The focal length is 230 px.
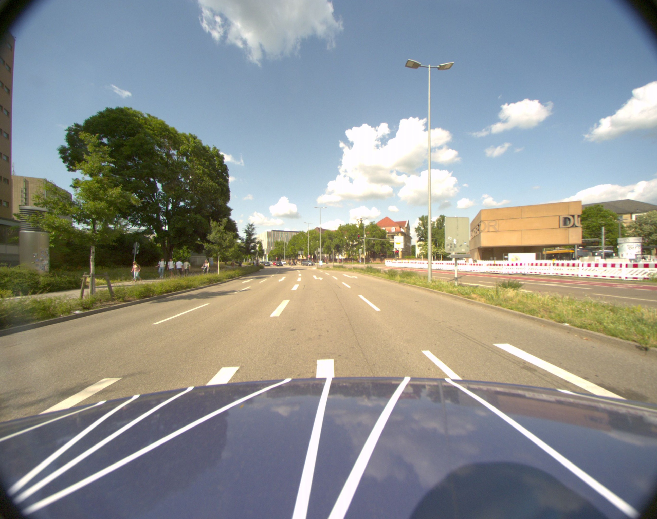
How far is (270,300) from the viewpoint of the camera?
10.2 m

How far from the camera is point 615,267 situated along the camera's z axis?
1339cm

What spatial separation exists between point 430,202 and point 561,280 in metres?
11.2

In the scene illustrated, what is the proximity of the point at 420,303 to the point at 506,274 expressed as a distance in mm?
18541

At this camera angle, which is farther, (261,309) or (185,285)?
(185,285)

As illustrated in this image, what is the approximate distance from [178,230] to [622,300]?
33.8 metres

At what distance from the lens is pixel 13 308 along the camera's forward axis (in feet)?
22.3

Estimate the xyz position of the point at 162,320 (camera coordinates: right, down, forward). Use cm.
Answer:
(-513, 178, 705)

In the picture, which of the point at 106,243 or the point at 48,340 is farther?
the point at 106,243

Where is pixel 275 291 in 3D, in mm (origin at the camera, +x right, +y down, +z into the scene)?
(-2995, 1643, 12734)

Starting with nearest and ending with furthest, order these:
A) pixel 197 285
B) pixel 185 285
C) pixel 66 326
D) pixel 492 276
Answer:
pixel 66 326 → pixel 185 285 → pixel 197 285 → pixel 492 276

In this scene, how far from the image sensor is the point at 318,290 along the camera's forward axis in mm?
12806

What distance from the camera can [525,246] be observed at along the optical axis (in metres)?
28.5

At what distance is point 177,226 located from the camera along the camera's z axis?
957 inches

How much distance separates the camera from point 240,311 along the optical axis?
314 inches

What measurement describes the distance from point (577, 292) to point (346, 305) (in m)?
10.7

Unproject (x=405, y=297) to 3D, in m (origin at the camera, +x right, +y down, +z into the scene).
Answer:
(3.10, 1.45, 9.38)

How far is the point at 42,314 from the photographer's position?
256 inches

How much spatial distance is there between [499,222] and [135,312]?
34789 millimetres

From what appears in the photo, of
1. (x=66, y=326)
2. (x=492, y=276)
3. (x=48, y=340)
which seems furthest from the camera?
(x=492, y=276)

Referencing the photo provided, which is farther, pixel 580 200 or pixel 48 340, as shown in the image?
pixel 580 200

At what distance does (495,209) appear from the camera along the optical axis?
93.1 feet

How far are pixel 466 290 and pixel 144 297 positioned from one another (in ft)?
46.6
